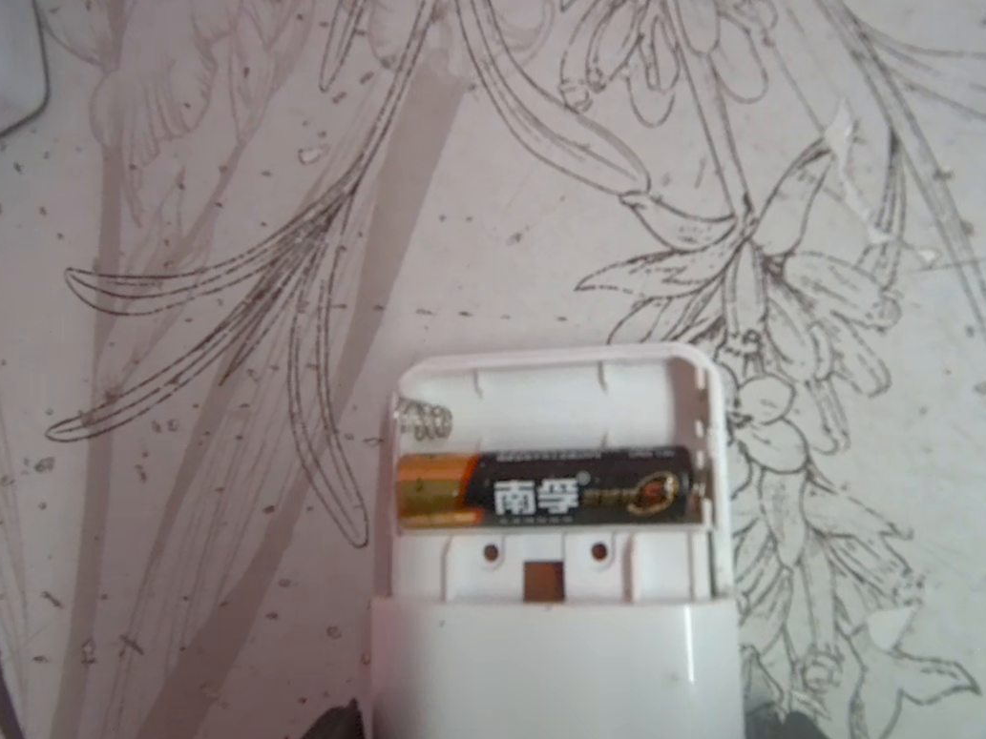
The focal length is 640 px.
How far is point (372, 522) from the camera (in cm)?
11.4
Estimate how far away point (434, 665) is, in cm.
9.0
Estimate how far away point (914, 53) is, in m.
0.11
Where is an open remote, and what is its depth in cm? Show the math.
Location: (555, 647)
Edges: (371, 668), (739, 654)
Apparent size = √((739 - 371)² + (668 - 654)²) = 368 px
Actual size ≈ 5.2 cm
Distance from the camera = focal length × actual size / apparent size = 640 × 5.2 / 368 = 9.0 cm
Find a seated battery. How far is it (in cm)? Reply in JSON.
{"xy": [550, 490], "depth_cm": 9.2}
